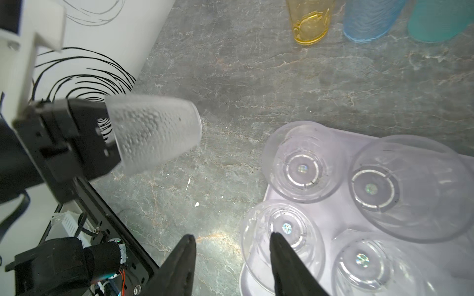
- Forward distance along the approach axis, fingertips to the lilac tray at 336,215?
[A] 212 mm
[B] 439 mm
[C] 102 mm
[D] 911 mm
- C
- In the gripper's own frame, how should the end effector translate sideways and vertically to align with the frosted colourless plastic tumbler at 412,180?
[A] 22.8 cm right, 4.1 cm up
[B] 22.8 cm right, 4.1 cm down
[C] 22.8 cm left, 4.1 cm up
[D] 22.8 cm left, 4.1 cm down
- B
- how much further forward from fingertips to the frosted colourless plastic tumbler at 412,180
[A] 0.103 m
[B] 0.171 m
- A
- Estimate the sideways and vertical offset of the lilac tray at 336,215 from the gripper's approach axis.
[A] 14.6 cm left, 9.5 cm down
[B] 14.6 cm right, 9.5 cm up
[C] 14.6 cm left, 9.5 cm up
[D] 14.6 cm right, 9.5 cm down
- D
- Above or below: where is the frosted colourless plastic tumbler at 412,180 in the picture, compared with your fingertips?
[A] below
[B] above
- B
